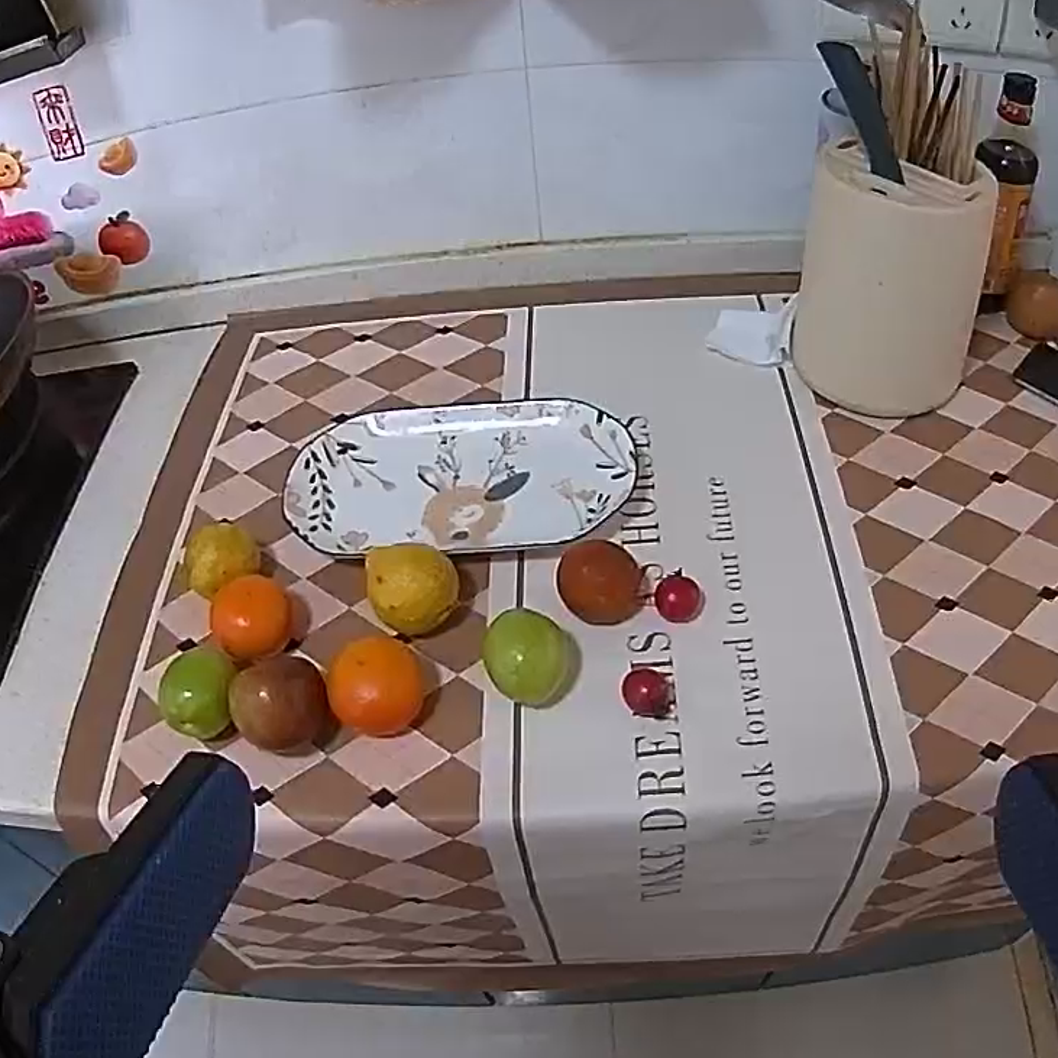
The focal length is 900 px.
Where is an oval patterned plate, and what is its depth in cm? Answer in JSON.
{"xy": [465, 478], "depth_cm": 69.6}
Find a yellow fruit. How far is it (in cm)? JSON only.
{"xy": [408, 582], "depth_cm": 57.4}
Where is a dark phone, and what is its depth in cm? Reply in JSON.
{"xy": [1051, 374], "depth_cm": 76.8}
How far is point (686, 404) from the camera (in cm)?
76.1
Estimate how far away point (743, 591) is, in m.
0.62
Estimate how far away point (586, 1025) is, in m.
1.08
